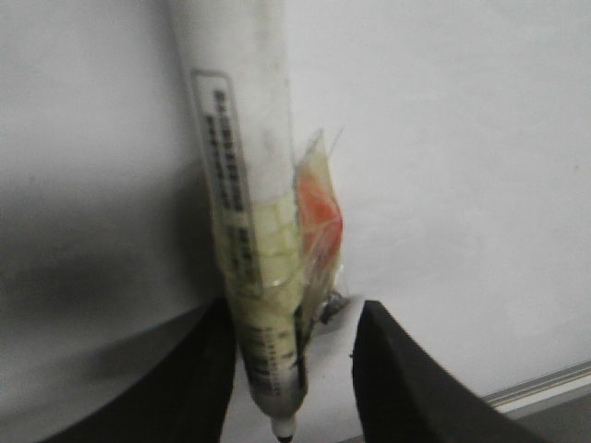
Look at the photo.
camera depth of the printed label at (242, 212) ... 0.076 meters
camera depth of the surface at (507, 343) ... 0.168 meters
camera depth of the surface at (142, 128) ... 0.087 meters
camera depth of the surface at (187, 172) ... 0.094 meters
camera depth of the surface at (177, 137) ... 0.089 meters
